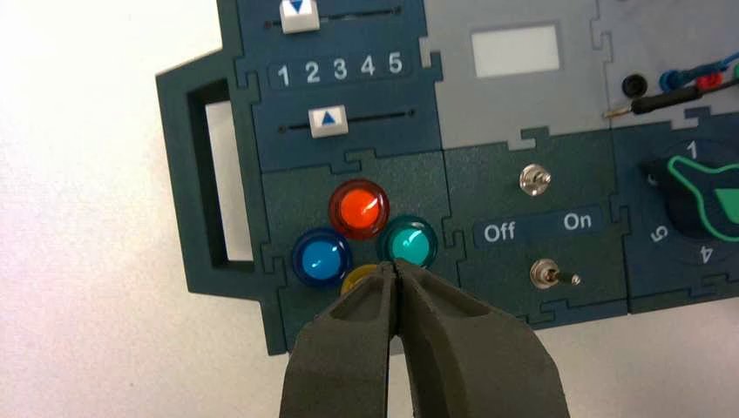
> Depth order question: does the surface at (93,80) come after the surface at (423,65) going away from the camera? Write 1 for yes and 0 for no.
1
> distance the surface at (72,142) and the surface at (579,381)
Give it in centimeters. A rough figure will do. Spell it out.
forty-four centimetres
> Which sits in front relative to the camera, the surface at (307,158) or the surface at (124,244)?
the surface at (307,158)
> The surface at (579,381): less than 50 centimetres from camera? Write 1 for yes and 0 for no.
1
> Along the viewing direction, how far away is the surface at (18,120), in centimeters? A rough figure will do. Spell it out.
twenty-seven centimetres
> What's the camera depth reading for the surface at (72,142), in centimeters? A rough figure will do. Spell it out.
twenty-seven centimetres
